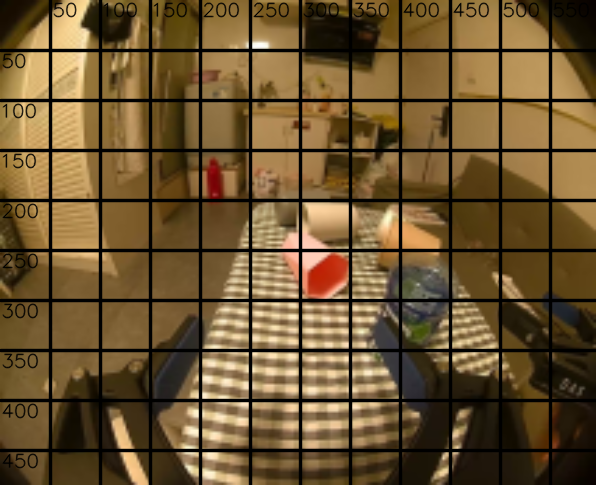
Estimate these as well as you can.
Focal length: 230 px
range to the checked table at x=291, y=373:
19.7 cm.
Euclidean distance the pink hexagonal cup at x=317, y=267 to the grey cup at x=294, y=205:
19.6 cm.
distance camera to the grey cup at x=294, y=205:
41.9 cm.
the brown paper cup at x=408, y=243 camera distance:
29.7 cm.
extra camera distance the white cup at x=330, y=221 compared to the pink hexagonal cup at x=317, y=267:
11.6 cm.
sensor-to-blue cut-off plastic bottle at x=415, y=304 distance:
16.3 cm.
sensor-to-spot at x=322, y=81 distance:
180.8 cm.
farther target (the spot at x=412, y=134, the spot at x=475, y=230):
The spot at x=412, y=134.
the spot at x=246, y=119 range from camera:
182.7 cm.
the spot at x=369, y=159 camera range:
203.8 cm.
